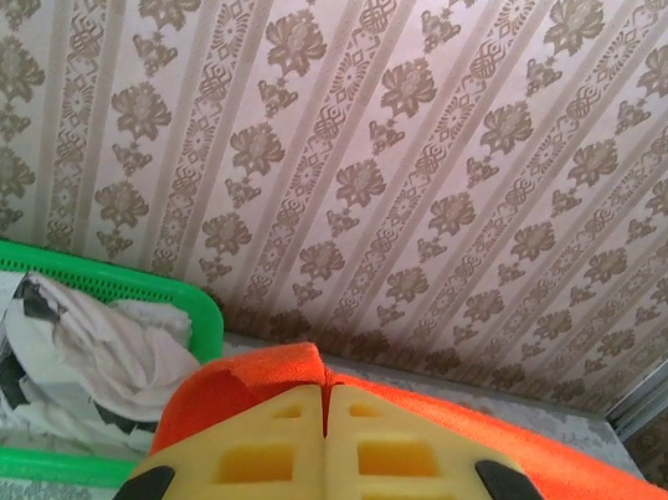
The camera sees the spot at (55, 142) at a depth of 0.559 m.
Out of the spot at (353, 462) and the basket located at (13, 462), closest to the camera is the spot at (353, 462).
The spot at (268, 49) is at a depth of 0.522 m.
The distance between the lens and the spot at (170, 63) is 0.521 m.
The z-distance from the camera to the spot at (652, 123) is 0.621 m.
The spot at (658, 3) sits 0.533 m from the camera.
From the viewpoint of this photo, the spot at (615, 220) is 0.710 m away.
